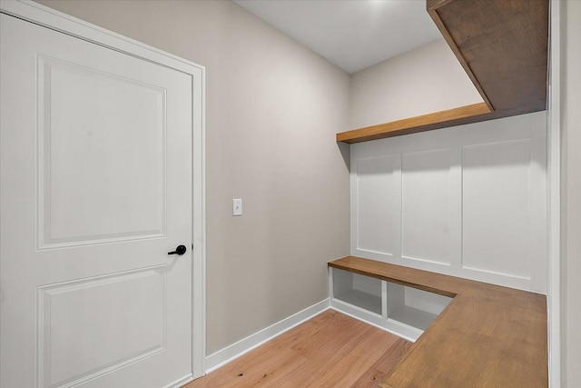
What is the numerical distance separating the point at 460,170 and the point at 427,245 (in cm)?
73

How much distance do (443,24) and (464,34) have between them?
0.41ft

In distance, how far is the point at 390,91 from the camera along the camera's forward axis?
8.57 feet

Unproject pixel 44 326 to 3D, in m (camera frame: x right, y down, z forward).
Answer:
(-1.15, 0.62, 1.21)

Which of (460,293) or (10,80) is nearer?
(10,80)

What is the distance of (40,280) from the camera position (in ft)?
3.92

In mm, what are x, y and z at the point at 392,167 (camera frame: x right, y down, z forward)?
(1033, -266, 2609)

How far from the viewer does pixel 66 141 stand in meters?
1.25

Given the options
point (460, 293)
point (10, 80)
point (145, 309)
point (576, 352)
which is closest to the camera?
point (576, 352)

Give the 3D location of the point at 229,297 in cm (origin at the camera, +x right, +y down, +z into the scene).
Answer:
(-45, 76, 188)

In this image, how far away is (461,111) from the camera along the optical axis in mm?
1951

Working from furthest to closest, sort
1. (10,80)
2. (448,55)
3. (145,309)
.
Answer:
(448,55) > (145,309) > (10,80)

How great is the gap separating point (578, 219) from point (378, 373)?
1.66 metres

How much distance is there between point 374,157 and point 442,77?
91 centimetres

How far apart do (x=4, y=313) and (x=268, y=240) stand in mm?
1484

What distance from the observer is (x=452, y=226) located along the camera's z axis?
2227mm

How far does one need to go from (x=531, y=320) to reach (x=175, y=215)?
217 cm

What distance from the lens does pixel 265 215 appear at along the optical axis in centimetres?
213

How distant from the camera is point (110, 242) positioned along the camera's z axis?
1.39m

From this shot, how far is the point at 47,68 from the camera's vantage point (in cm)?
120

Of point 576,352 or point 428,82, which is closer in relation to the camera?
point 576,352

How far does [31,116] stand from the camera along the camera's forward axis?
116 cm
